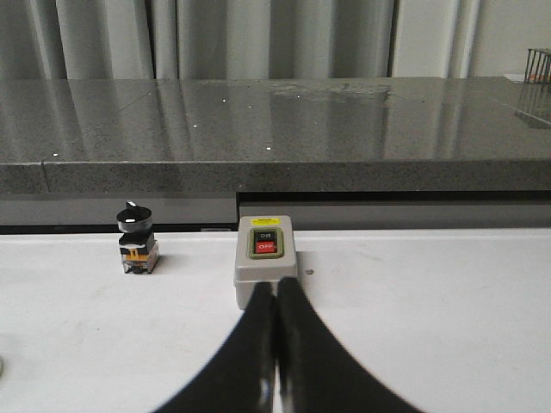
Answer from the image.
Q1. Locate a grey switch box with one point.
A1. (265, 259)

Q2. Find the distance between the spot at (133, 29) and the camera. Use cm.
A2. 100.4

Q3. At what distance from the camera does the spot at (144, 36) appear? Use cm.
A3. 102.4

